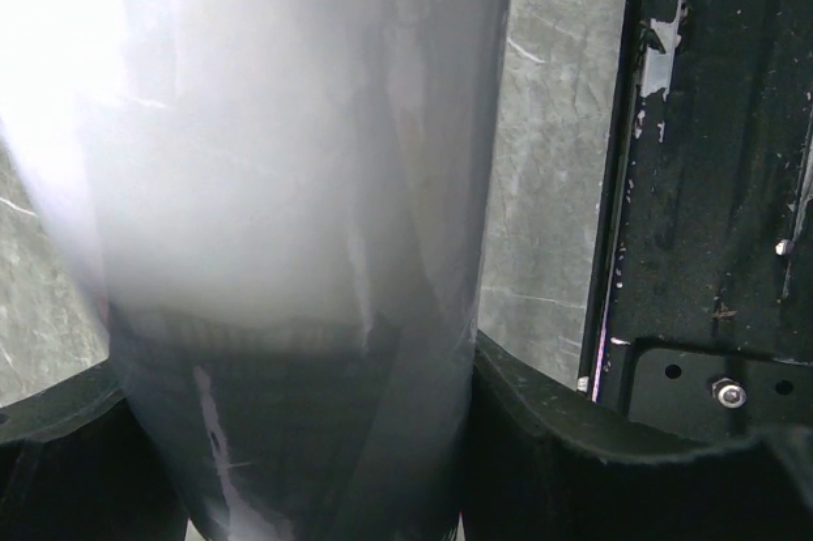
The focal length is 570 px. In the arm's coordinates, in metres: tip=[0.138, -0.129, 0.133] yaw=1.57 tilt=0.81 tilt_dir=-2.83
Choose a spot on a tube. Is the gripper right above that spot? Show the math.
Tube: at (238, 88)
Where the gripper would land: (422, 260)
Error right in the image: about 0.023 m (measured parallel to the ground, though from here the point appears left of the landing spot)
Error up in the image: about 0.046 m
Image right, in the arm's axes = (cos(yaw), sin(yaw)) = (cos(1.57), sin(1.57)) = (0.001, 1.000)
Image up, in the arm's axes = (-sin(yaw), cos(yaw)) = (-1.000, 0.001)
Move = error right * image right + error up * image up = 0.023 * (0.001, 1.000) + 0.046 * (-1.000, 0.001) = (-0.046, 0.023) m
New position = tip + move = (0.138, -0.129) + (-0.046, 0.023) = (0.092, -0.106) m
Length of the move = sqrt((-0.046)^2 + 0.023^2) = 0.051 m
Lined up (within 0.02 m)? 0.051 >= 0.02, so no
